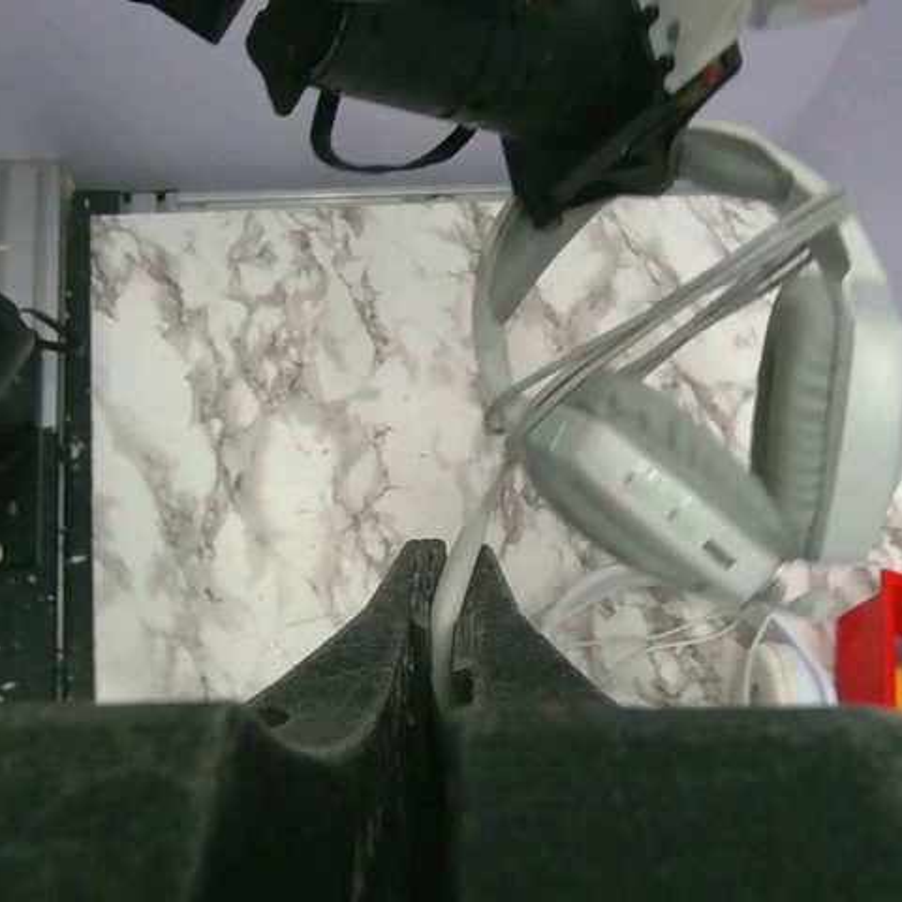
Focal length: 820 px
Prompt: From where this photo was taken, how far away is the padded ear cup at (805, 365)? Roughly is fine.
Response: Estimated at 12 inches.

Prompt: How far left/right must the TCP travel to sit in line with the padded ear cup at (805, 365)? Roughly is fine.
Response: 5 inches right, more or less.

